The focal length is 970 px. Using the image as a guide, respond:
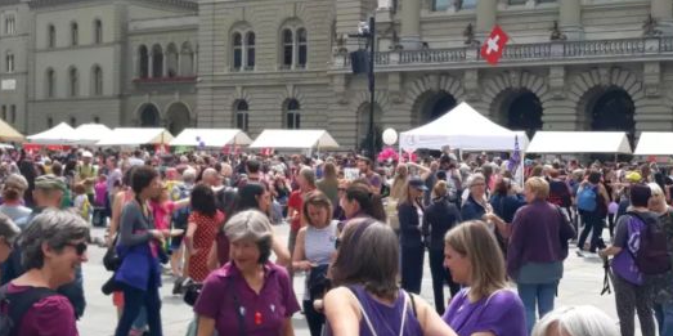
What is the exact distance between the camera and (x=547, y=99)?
4257 cm

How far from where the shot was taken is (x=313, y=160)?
108ft

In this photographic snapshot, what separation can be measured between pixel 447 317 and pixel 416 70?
4126 cm

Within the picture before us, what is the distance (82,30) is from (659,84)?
42834mm

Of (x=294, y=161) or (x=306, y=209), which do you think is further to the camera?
(x=294, y=161)

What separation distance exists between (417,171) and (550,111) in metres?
27.0

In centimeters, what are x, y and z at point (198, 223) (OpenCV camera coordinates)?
(-137, 55, 968)

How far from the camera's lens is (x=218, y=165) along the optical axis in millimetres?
21005

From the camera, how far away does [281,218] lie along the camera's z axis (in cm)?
2181

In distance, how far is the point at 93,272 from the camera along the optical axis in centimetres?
1623

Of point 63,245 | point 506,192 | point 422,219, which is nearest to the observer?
point 63,245

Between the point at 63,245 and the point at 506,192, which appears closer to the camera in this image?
the point at 63,245

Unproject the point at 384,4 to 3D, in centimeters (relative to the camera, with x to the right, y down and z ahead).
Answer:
(235, -809, 4820)

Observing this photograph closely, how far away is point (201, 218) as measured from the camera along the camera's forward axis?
31.8ft

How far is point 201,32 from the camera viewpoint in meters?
57.5

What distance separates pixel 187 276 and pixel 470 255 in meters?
5.84

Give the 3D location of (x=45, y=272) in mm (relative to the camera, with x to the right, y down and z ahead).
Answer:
(-1158, 415, 3864)

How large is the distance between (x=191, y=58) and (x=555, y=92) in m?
28.8

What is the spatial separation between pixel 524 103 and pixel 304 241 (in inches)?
1512

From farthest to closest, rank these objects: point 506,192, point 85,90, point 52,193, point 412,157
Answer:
point 85,90 → point 412,157 → point 506,192 → point 52,193

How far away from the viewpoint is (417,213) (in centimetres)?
1176

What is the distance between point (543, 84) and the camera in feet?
140

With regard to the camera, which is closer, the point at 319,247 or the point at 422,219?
the point at 319,247
